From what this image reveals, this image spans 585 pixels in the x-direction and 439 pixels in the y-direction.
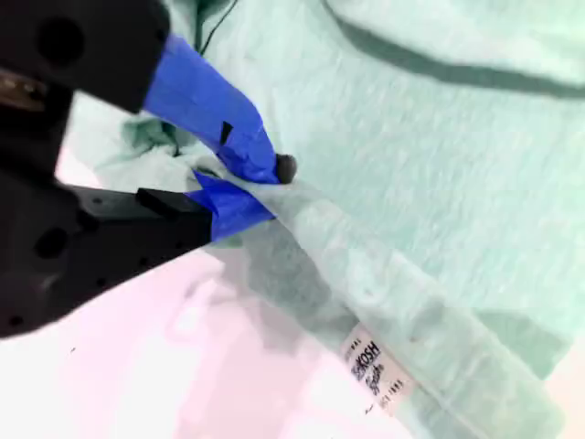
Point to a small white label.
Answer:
[373,370]

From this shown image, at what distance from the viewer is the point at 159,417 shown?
174 mm

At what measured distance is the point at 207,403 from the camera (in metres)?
0.16

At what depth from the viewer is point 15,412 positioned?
9.71 inches

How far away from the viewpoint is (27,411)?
23.7 centimetres

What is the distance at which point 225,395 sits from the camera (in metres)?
0.15

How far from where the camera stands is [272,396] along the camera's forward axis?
14.2 centimetres

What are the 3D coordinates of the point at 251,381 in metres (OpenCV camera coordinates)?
(-0.023, 0.069, 0.148)

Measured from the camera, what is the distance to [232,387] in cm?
15.2

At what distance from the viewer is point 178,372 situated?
0.17 meters

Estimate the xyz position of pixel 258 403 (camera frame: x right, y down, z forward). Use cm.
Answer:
(-2.0, 7.7, 14.6)
